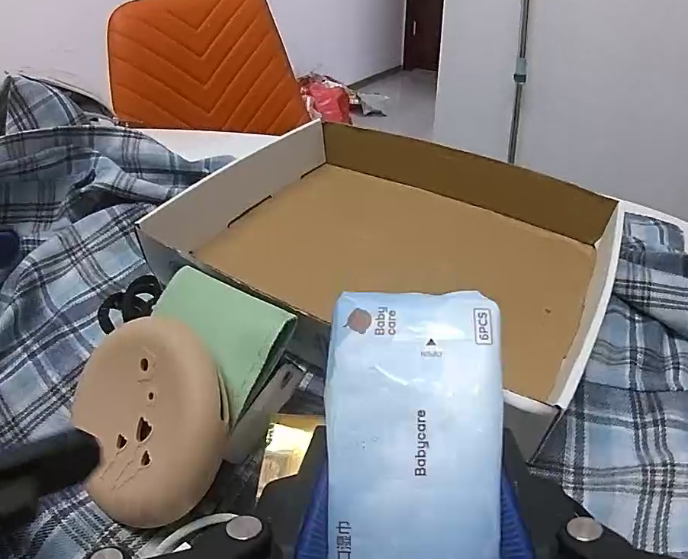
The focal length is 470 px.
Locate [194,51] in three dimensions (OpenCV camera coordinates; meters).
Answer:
(-0.309, -0.455, 0.826)

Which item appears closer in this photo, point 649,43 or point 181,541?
point 181,541

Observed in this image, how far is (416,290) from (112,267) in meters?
0.207

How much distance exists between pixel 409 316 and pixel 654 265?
0.239 metres

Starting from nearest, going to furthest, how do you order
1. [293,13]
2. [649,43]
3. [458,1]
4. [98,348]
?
[98,348], [649,43], [458,1], [293,13]

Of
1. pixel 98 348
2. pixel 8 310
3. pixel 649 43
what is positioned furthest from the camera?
pixel 649 43

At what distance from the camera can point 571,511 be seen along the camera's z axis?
0.255 feet

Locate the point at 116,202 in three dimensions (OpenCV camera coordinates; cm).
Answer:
(-17.1, -6.0, 31.9)

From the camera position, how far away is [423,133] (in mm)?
2628

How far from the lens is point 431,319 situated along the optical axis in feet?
0.368

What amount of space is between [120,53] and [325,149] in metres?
0.628

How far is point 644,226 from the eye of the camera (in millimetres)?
325

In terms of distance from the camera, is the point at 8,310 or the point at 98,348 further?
the point at 8,310

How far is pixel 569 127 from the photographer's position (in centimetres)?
117.4

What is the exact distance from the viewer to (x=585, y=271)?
26.8 cm

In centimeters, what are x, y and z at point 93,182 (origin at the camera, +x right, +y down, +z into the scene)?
(-19.3, -7.7, 31.8)

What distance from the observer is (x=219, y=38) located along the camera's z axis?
2.771 feet

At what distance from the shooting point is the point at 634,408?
0.190 metres

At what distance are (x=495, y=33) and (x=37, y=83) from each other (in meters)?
1.185

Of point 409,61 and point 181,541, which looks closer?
point 181,541

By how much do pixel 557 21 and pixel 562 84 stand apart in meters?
0.183

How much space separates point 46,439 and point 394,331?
0.094 meters

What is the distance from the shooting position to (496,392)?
10.1 cm
